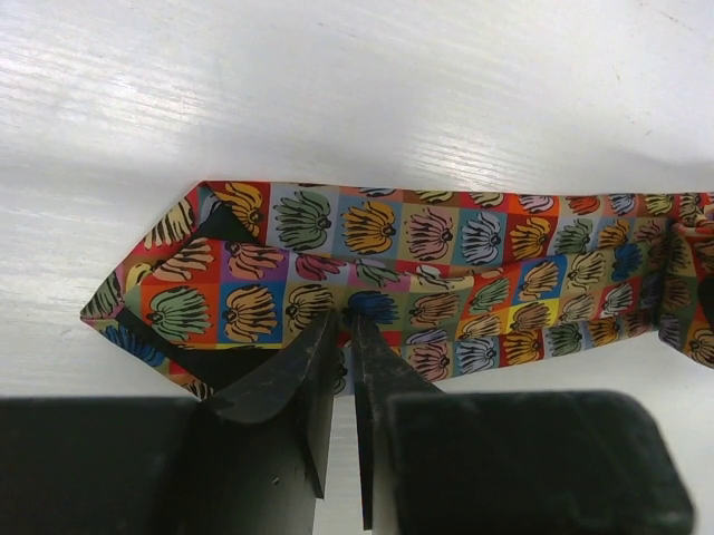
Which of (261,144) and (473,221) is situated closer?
(261,144)

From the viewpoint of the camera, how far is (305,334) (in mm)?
122

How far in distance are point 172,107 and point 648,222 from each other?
190 mm

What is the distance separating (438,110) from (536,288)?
0.079 meters

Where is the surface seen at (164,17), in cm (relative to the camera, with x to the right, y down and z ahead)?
(-5.3, -6.9, 11.6)

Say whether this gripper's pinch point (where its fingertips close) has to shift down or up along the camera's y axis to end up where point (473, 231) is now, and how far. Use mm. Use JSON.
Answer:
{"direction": "up", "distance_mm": 32}

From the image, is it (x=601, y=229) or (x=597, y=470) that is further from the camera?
(x=601, y=229)

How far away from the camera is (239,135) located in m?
0.129

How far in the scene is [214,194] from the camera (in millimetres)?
127

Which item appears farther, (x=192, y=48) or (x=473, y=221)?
(x=473, y=221)

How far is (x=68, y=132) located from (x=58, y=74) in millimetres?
14

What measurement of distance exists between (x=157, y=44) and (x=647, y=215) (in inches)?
7.62

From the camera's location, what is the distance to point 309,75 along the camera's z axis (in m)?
0.132

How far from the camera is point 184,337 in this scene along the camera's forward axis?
133 millimetres

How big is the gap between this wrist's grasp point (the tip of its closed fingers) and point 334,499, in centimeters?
7.7

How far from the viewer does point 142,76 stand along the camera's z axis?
0.117 meters

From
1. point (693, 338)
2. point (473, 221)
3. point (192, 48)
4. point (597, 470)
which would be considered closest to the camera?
point (597, 470)

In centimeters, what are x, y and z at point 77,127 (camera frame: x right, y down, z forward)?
(-7.6, -3.9, 11.5)

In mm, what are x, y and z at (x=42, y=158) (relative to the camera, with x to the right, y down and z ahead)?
(-84, -30, 114)

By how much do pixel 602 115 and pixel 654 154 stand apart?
0.035 m

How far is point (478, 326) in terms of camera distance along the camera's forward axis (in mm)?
170

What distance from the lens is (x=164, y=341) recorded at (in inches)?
5.16

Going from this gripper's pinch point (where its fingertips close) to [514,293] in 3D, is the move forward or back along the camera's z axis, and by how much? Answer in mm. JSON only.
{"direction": "forward", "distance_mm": 21}

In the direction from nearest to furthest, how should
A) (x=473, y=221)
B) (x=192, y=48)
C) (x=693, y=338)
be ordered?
(x=192, y=48)
(x=473, y=221)
(x=693, y=338)

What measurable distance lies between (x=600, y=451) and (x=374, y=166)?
125mm

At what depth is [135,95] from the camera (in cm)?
11.8

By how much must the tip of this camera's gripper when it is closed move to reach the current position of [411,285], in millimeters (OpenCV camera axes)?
(23, -12, 2)
